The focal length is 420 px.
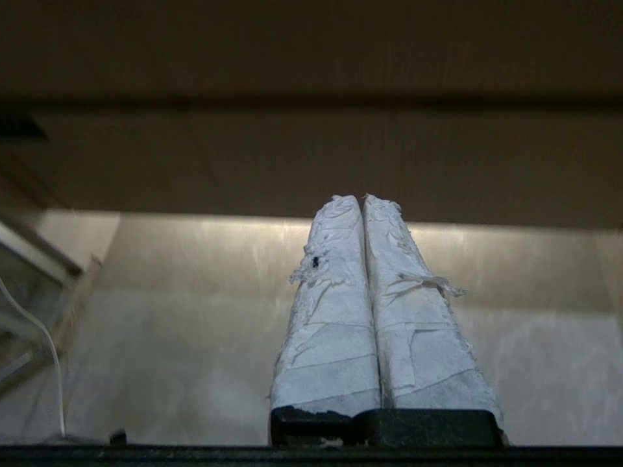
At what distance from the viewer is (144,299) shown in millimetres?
921

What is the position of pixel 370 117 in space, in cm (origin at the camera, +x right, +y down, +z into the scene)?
(7.2, -14.1, 50.8)

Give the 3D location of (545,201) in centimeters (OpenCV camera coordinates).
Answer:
(34.9, -4.8, 61.2)

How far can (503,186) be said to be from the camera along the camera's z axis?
594 mm

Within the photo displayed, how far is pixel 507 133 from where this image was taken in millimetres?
503

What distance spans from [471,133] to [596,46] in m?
0.155

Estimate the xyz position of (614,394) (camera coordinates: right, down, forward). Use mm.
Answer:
(531, 281, 710)

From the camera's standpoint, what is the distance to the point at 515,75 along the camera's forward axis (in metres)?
0.428

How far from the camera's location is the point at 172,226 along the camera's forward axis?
1.013 meters

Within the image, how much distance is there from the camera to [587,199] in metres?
0.595

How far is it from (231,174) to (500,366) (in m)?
0.588

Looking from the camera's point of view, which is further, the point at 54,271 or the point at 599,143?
the point at 54,271

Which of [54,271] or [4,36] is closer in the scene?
[4,36]

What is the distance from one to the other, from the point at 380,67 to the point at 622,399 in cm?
70.9

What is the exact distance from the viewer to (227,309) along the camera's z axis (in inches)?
34.86

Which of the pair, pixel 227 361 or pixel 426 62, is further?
pixel 227 361

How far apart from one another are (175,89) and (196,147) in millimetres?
104

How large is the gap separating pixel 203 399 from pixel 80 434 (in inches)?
9.37

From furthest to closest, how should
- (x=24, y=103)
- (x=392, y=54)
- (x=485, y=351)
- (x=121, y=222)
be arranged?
1. (x=121, y=222)
2. (x=485, y=351)
3. (x=24, y=103)
4. (x=392, y=54)

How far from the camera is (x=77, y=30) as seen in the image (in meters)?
0.446

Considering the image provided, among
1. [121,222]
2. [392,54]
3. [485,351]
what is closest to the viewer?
[392,54]

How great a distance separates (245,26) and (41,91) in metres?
0.300

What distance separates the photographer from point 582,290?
815mm
